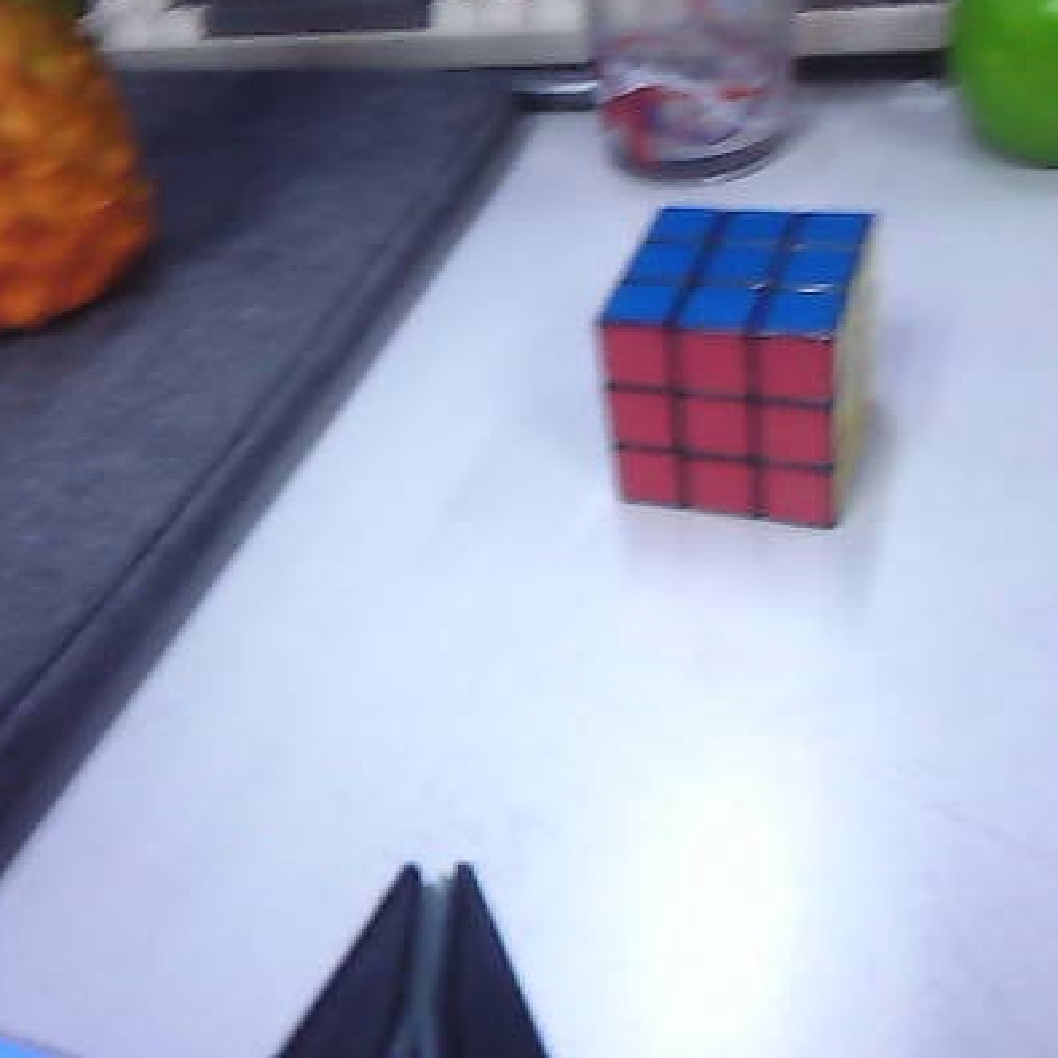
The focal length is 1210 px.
Laying a cloth over one half of the frame, left or right, which half leaves the cube at x=737, y=314 uncovered?
left

Was the camera aimed too far right to have the cube at x=737, y=314 centred?
no

